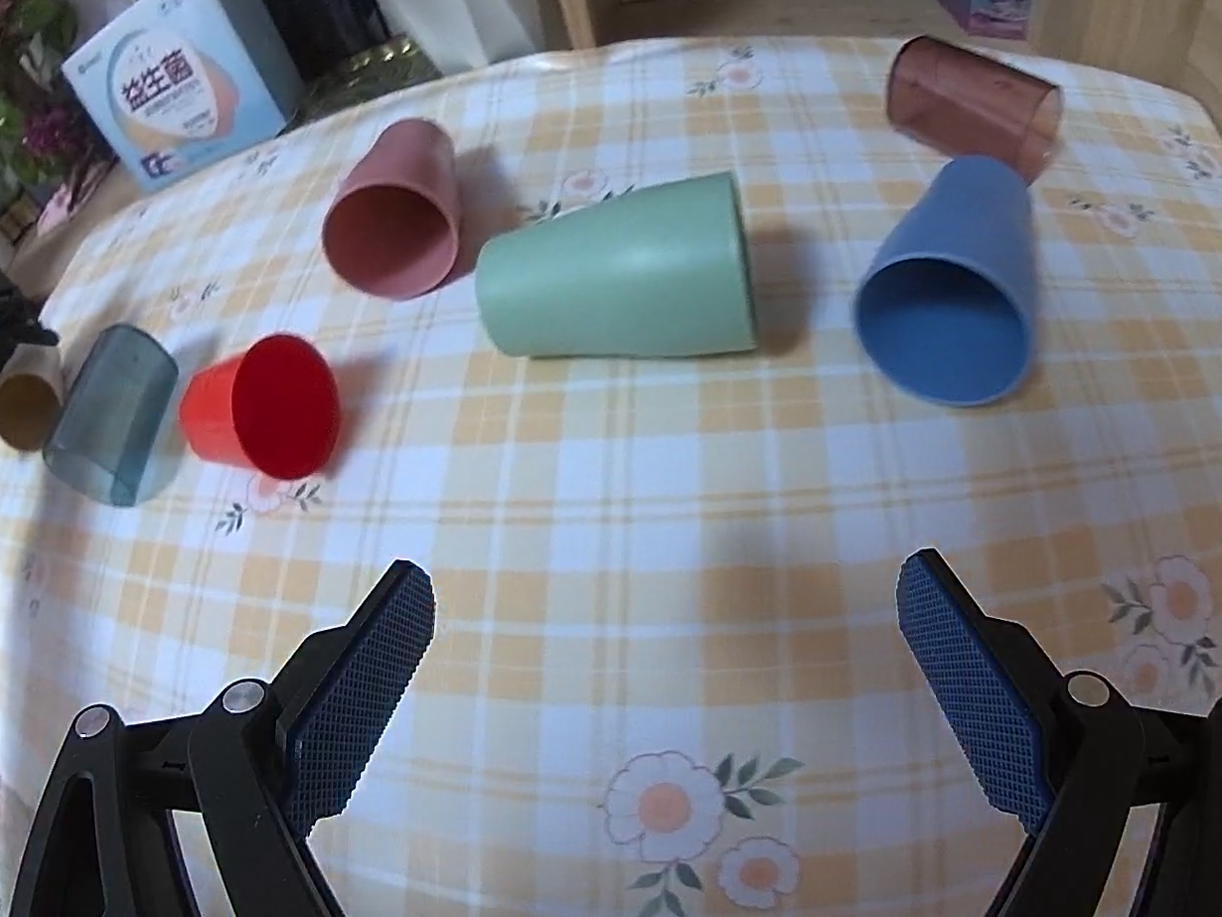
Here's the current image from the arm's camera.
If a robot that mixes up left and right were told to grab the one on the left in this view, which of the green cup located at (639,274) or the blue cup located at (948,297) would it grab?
The blue cup.

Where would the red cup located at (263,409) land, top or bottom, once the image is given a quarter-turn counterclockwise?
Bottom.

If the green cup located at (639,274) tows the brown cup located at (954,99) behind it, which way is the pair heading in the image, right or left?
Left.

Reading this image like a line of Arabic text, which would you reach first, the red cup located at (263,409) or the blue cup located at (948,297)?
The blue cup.

